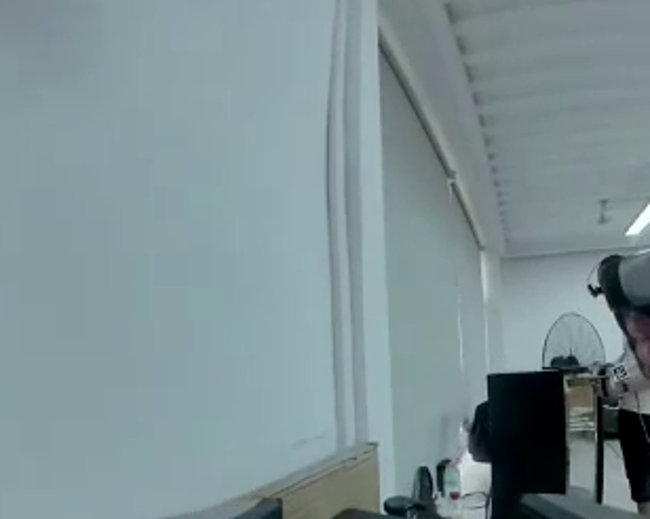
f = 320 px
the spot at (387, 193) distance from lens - 1.3 m
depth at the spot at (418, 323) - 1.3 m
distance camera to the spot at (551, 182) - 2.8 m
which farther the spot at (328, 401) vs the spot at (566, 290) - the spot at (566, 290)
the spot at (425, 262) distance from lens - 1.6 m
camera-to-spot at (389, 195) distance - 1.3 m
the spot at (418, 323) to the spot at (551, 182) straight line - 2.6 m
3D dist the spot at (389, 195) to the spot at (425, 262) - 0.5 m
